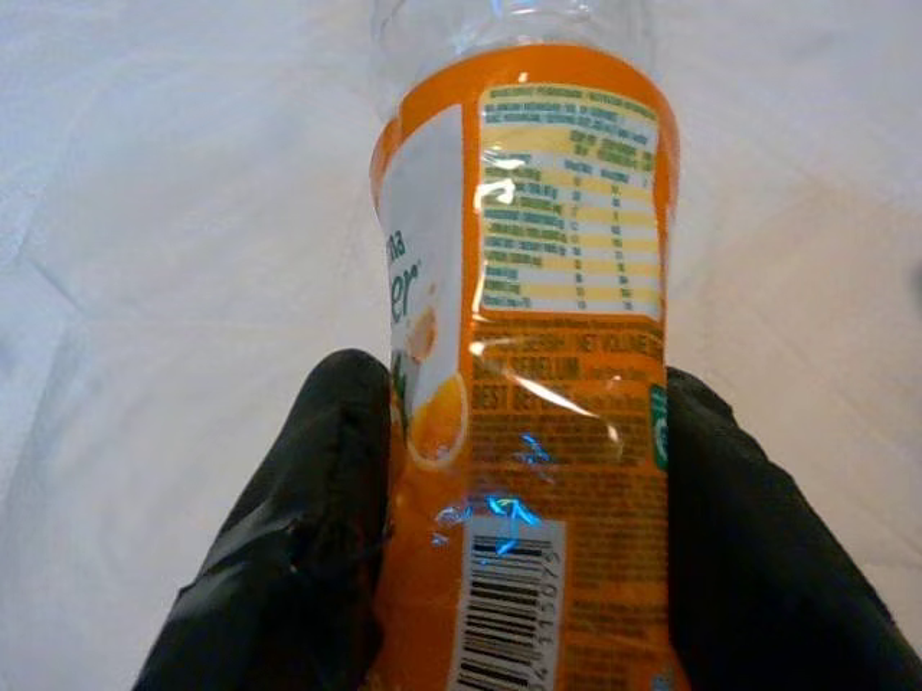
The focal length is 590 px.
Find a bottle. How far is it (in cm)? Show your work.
Position in the image: (526, 157)
Endpoints: (392, 345), (663, 345)
Span in the image = 663 - 392 = 271 px
Actual span ≈ 3.3 cm
Distance from the camera = focal length · actual span / span in the image = 590 · 3.3 / 271 = 7.2 cm
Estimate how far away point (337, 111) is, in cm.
20.7
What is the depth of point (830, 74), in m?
0.201
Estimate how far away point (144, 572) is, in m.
0.144
